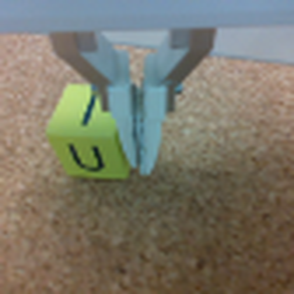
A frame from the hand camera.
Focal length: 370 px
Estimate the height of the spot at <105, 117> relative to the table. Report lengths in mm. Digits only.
39

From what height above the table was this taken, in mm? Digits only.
165

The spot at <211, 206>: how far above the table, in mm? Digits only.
0

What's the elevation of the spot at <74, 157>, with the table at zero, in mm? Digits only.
19

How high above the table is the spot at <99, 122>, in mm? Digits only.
39

